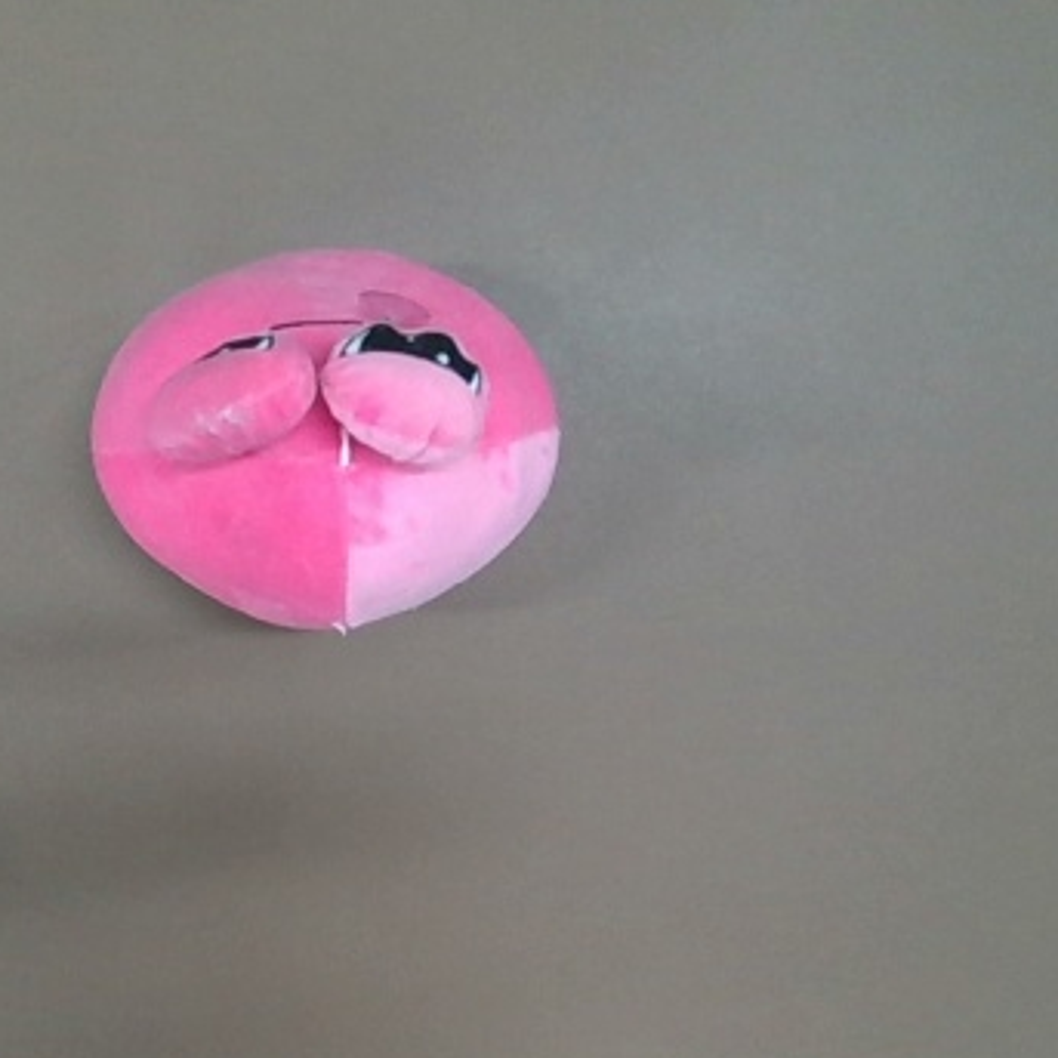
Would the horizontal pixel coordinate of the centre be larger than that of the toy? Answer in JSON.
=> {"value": "yes"}
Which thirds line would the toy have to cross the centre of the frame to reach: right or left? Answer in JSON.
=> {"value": "right"}
